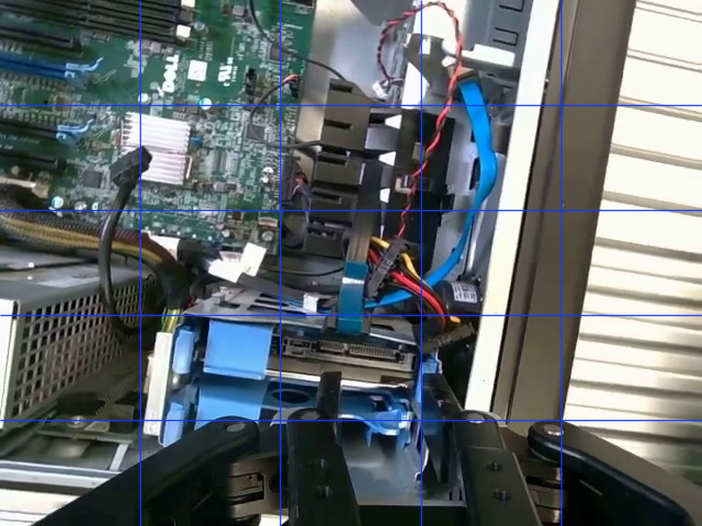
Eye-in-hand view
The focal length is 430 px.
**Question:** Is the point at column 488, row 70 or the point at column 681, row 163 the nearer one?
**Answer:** the point at column 488, row 70

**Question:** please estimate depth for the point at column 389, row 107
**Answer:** approximately 24.5 cm

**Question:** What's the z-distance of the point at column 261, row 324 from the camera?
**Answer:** approximately 19.0 cm

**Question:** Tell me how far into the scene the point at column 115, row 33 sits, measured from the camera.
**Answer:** approximately 30.0 cm

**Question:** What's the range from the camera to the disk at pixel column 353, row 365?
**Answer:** approximately 19.3 cm

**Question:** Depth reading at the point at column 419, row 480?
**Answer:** approximately 19.4 cm

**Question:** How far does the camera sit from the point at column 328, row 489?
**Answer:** approximately 7.8 cm

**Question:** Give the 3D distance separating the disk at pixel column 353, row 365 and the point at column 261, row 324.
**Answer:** approximately 4.5 cm

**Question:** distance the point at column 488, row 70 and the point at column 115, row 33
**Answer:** approximately 26.3 cm

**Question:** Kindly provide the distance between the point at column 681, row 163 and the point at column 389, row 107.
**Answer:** approximately 27.0 cm

